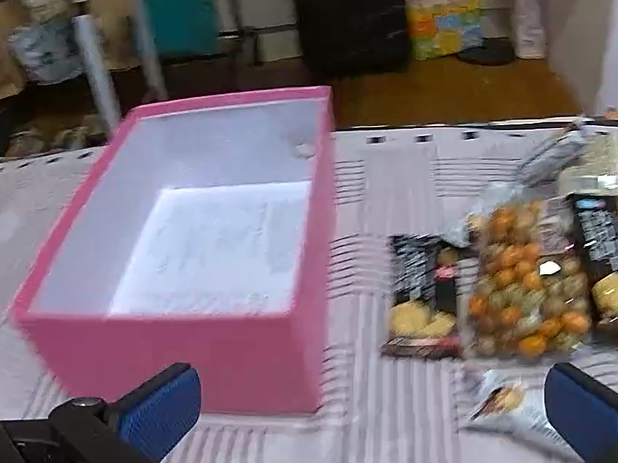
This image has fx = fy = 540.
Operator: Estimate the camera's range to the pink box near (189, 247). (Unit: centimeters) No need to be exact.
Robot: Somewhere near 51 cm.
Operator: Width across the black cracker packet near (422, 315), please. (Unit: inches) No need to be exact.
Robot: Close to 2 in.
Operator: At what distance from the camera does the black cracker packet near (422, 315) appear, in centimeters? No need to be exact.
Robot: Its depth is about 41 cm.
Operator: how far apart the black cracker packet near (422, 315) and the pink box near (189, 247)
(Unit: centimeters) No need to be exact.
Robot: Close to 24 cm.
